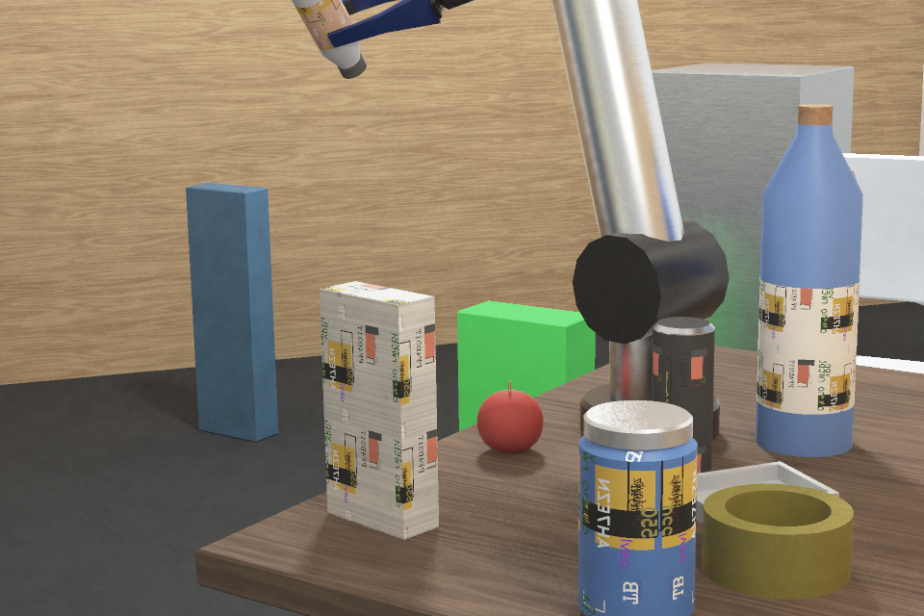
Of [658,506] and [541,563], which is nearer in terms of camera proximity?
[658,506]

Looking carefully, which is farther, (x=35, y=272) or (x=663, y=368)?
(x=35, y=272)

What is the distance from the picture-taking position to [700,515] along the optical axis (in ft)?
3.96

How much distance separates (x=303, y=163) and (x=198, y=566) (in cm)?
362.5

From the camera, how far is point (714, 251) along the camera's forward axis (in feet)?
4.62

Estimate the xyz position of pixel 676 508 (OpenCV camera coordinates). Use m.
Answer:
(0.140, 0.131, 0.990)

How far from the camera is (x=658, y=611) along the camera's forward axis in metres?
1.00

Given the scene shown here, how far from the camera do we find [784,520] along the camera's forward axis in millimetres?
1141

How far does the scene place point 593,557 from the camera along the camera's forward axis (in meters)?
1.01

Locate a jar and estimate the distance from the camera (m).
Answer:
[637,510], 0.984 m

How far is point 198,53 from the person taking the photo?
455.9 centimetres

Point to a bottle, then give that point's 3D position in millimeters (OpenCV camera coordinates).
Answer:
[808, 295], at (305, -11, 1334)

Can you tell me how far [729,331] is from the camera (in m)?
3.79

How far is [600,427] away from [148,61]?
3.77 metres

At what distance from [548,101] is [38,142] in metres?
1.61

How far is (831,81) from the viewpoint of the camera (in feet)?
12.24

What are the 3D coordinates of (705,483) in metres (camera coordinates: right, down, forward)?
(0.205, 0.147, 1.273)

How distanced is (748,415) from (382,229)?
11.195 feet
